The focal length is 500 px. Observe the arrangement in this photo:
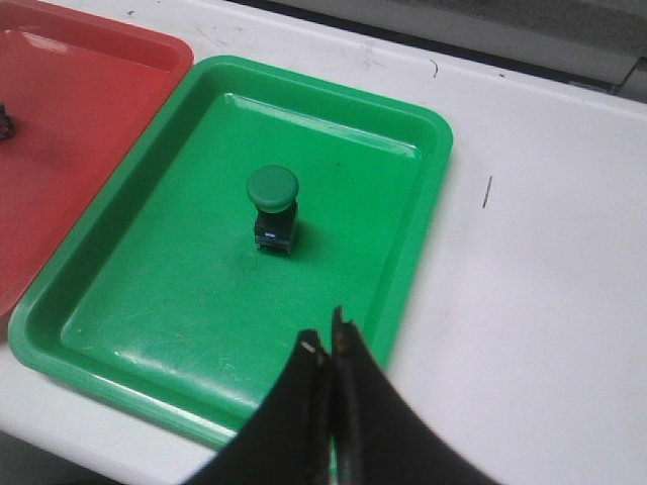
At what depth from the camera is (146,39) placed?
499 mm

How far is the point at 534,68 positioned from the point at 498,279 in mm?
260

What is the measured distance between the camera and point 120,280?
15.53 inches

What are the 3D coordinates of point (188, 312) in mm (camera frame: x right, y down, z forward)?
(-101, 63, 382)

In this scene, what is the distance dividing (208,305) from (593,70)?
44.3cm

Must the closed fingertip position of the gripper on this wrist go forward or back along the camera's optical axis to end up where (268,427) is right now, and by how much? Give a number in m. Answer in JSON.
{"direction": "back", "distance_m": 0.042}

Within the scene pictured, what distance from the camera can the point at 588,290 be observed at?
1.318 feet

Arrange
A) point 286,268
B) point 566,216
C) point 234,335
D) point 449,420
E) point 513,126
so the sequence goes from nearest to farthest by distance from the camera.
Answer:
point 449,420 → point 234,335 → point 286,268 → point 566,216 → point 513,126

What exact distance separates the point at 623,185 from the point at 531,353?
0.643 ft

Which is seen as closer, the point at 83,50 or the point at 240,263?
the point at 240,263

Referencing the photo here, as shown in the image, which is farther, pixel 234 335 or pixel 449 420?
pixel 234 335

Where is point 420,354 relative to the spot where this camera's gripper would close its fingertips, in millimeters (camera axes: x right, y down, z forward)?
(71, 60, 255)

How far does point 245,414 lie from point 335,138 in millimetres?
260

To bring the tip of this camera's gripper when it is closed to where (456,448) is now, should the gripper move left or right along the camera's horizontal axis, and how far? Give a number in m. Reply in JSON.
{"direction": "right", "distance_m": 0.089}

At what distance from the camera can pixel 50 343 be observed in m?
0.36

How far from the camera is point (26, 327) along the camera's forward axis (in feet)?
1.14

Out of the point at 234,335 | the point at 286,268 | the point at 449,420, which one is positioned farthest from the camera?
the point at 286,268

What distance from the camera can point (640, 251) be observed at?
0.42 metres

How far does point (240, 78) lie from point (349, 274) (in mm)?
228

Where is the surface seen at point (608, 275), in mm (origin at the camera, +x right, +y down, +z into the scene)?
(234, 36, 409)

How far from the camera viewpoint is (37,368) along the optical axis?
336mm

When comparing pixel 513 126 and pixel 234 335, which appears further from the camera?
pixel 513 126

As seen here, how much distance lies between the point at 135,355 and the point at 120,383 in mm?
34

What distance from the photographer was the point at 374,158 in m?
0.47

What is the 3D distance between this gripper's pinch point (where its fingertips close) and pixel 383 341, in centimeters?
24.1

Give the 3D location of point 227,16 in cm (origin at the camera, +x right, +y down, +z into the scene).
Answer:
(-10.5, -24.3, 56.8)

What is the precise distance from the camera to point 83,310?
38.1 cm
